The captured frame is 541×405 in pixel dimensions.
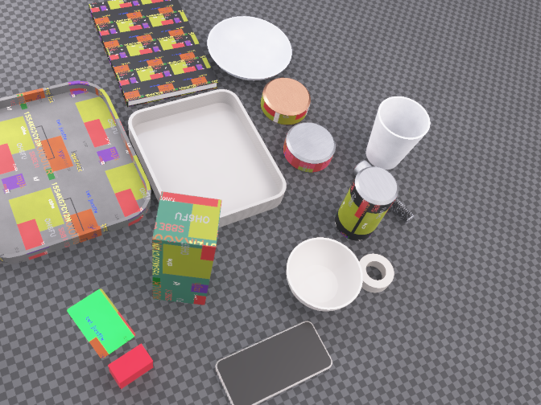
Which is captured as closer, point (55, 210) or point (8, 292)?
point (8, 292)

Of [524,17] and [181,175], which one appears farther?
[524,17]

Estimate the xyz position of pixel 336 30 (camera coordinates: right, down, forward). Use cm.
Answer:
(13.3, -34.6, 118.5)

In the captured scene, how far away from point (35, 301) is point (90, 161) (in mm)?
238

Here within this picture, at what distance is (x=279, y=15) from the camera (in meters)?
1.179

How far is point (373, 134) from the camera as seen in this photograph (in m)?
0.978

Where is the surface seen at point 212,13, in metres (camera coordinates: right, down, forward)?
(-0.112, -0.368, 1.151)

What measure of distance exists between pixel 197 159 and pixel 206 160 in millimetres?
14

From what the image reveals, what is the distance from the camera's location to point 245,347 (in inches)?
32.52

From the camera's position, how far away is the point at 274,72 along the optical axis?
107.3cm

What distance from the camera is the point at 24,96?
956 mm

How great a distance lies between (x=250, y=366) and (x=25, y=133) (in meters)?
0.507

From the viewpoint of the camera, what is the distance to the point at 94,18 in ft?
3.519

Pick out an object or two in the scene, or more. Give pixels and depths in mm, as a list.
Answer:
- bowl [324,274]: 899 mm
- card [101,323]: 809 mm
- box [184,247]: 692 mm

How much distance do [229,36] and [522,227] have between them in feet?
2.054

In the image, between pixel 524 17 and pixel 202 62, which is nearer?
pixel 202 62

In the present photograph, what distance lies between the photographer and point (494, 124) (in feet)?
3.691

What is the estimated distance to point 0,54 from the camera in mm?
1015
